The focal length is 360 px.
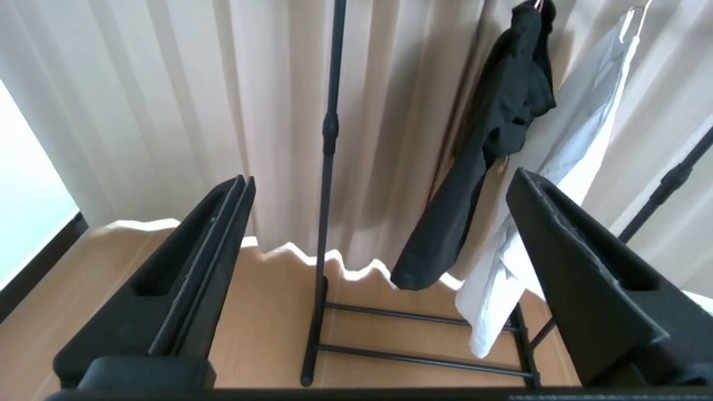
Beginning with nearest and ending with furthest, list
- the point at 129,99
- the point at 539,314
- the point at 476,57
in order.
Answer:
the point at 476,57 < the point at 129,99 < the point at 539,314

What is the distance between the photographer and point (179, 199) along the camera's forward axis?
1414 mm

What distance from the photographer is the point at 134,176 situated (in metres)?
1.361

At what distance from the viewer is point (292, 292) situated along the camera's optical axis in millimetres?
1439

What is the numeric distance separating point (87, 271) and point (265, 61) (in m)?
1.106

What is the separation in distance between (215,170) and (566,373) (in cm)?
142.2

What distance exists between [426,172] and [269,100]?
0.507 meters

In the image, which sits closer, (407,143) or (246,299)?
(407,143)

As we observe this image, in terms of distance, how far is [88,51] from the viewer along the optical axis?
3.442 feet

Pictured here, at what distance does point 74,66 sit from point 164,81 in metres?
0.287

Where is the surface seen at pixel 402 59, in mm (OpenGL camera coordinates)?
(123, 359, -920)

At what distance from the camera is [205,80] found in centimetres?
104.9

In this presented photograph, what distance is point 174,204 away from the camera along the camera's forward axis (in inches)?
56.51

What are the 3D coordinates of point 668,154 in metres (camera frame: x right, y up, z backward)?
(0.899, 0.134, -1.032)

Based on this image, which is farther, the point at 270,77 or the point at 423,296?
the point at 423,296

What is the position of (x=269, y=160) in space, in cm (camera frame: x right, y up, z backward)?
(-28.2, 13.3, -120.7)

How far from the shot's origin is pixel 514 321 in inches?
55.22

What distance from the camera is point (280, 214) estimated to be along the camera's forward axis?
1.380 meters

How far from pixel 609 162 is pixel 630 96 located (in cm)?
21.6

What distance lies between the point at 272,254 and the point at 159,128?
0.671m

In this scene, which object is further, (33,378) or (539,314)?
(539,314)

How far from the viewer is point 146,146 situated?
1.254 meters

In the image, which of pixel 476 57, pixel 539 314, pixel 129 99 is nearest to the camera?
pixel 476 57
